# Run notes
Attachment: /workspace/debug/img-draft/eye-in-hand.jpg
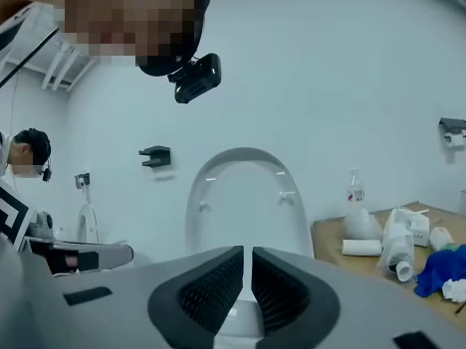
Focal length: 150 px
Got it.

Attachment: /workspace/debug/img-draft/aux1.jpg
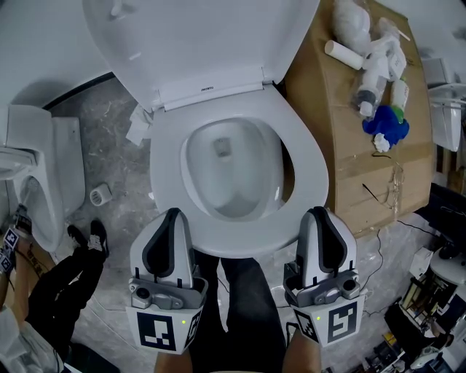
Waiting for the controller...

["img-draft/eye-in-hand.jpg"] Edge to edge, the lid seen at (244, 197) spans 34.6 cm.
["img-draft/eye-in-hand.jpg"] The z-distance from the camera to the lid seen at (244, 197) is 45.7 cm.
